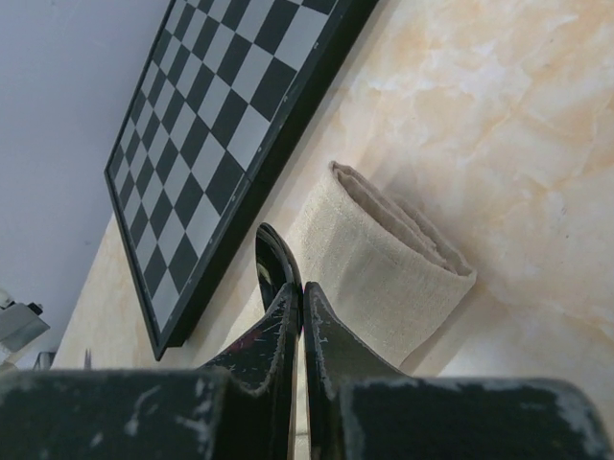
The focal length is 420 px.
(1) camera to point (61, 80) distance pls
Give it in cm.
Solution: 47.1 cm
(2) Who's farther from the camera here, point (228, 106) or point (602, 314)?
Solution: point (228, 106)
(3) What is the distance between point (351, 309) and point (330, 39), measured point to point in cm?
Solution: 15.8 cm
